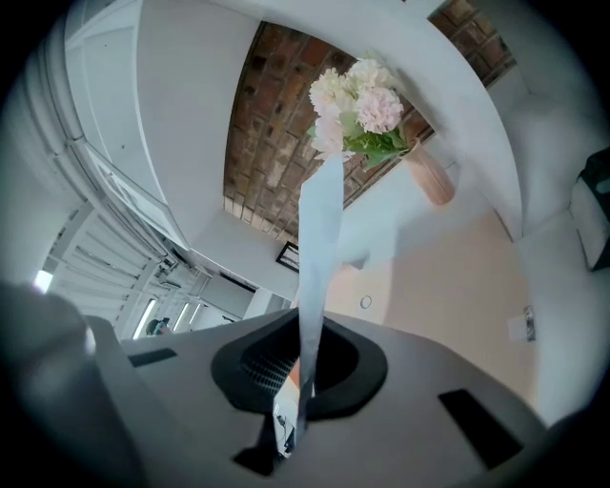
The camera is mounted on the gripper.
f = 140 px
What's the depth to pixel column 351, row 238?
(A) 24 centimeters (B) 99 centimeters (C) 48 centimeters (D) 12 centimeters
Answer: (C) 48 centimeters
Work out how far pixel column 199, row 157 is from the camera's viewpoint.
(A) 30 centimeters (B) 44 centimeters
Answer: (A) 30 centimeters
So how far away from us is pixel column 401, row 200 in this picture?
(A) 33 centimeters (B) 69 centimeters
Answer: (A) 33 centimeters
Tell me the distance between the camera and pixel column 286, row 281.
(A) 66 centimeters (B) 43 centimeters
Answer: (A) 66 centimeters
Which of these two is further from the camera: pixel column 212, row 254, pixel column 349, row 277?
(A) pixel column 212, row 254 (B) pixel column 349, row 277
Answer: (A) pixel column 212, row 254
I want to know how far pixel column 375, row 111 is from the camera.
(A) 5 centimeters (B) 10 centimeters
Answer: (B) 10 centimeters
